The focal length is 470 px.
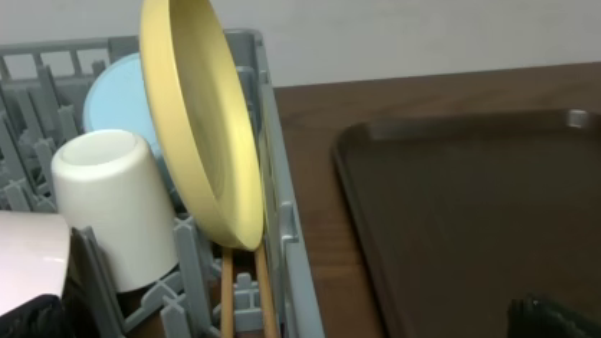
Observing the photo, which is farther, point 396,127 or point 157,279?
point 396,127

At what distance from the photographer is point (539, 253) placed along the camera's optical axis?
0.342 meters

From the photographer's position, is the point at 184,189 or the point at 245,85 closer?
the point at 184,189

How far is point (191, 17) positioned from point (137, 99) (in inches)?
3.20

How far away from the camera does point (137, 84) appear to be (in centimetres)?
36.3

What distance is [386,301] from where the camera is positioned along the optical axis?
0.307 metres

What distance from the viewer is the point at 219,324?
287 mm

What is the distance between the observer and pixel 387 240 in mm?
359

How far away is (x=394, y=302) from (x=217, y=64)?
8.61 inches

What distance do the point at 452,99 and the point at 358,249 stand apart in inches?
11.53

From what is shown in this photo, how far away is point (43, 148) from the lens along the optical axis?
31.6 cm

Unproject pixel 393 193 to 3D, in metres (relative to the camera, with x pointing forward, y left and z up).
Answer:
(0.411, -0.080, -0.021)

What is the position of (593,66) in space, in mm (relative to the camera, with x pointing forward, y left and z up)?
(636, -395, 138)

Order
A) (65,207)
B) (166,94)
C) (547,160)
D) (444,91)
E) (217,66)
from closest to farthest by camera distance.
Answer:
(166,94) < (65,207) < (217,66) < (547,160) < (444,91)

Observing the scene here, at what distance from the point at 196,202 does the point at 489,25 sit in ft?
1.686

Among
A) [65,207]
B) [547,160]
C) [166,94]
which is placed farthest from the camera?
[547,160]

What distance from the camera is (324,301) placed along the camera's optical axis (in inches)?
12.27

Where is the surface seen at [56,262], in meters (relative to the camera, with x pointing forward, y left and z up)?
(0.190, 0.101, -0.039)

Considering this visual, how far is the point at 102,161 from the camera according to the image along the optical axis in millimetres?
265

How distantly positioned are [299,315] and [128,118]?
23.3 cm

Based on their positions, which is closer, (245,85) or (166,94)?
(166,94)

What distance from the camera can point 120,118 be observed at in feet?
1.155

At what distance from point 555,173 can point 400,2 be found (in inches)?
10.79
